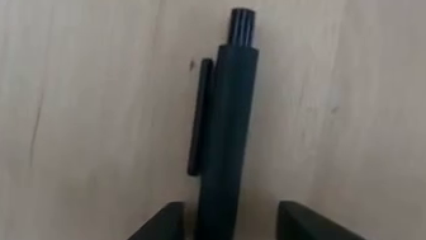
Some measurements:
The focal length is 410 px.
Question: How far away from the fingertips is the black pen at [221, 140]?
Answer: 2.4 cm.

